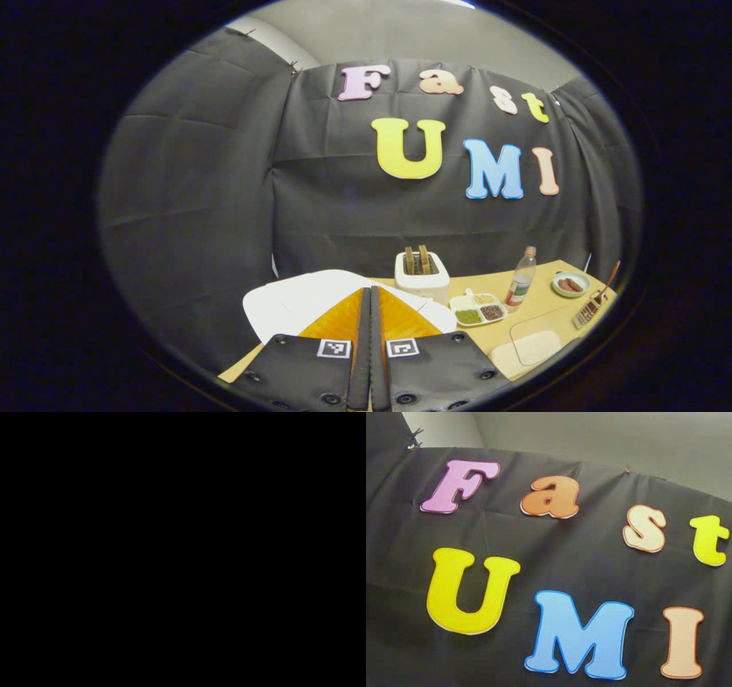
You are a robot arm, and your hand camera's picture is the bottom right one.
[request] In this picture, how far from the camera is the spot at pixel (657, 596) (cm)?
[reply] 97.9 cm
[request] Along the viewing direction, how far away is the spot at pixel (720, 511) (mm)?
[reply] 1237 mm
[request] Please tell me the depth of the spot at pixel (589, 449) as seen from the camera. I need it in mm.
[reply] 2762 mm
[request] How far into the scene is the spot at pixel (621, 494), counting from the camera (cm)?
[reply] 124.4 cm
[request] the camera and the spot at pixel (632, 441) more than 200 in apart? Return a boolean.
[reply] False
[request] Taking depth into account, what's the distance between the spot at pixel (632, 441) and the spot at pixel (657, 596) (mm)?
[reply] 2127 mm
